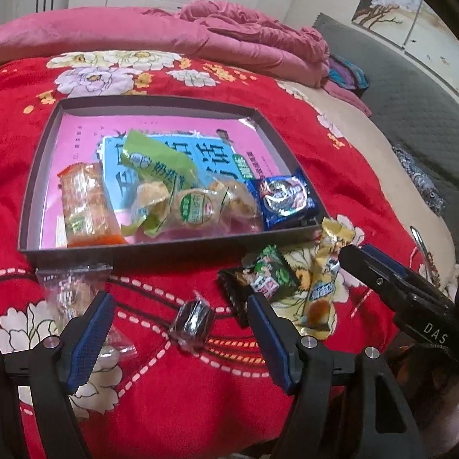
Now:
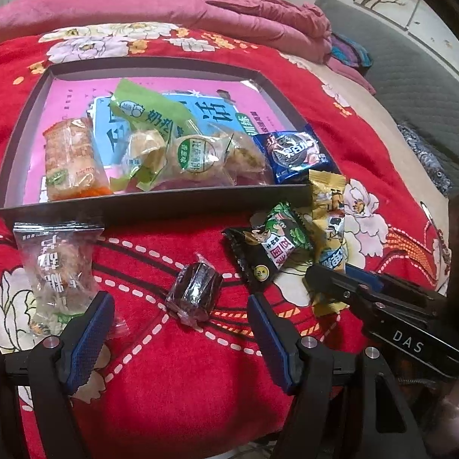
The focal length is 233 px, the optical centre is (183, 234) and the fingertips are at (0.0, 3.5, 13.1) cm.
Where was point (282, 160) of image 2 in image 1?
[272, 206]
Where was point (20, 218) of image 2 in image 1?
[42, 259]
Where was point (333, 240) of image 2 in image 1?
[326, 275]
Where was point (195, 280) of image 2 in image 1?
[193, 315]
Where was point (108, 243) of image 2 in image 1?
[119, 282]
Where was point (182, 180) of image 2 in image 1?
[184, 229]
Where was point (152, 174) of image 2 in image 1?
[158, 222]
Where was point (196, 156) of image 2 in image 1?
[196, 209]
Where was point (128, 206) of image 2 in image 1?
[137, 251]
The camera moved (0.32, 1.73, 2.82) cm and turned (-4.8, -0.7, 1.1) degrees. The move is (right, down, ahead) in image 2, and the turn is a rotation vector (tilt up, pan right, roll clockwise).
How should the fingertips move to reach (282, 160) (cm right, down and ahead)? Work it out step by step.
Match in image 1: (272, 206)
Lens distortion: too large to triangulate
Estimated depth ~ 18.5 cm
Right of the camera ~ 8.8 cm
Down from the camera ~ -6.5 cm
Offset = (right, down, depth) - fingertips = (8.8, -6.5, 18.5) - (0.0, 3.5, 13.1) = (8.8, -10.0, 5.4) cm
Between the fingers? no
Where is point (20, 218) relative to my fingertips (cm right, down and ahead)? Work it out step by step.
Match in image 1: (42, 259)
Lens distortion: too large to triangulate
Estimated depth ~ 12.0 cm
Right of the camera ~ -10.2 cm
Down from the camera ~ -1.0 cm
Offset = (right, down, depth) - fingertips = (-10.2, -1.0, 12.0) - (0.0, 3.5, 13.1) = (-10.2, -4.5, -1.1) cm
Between the fingers? no
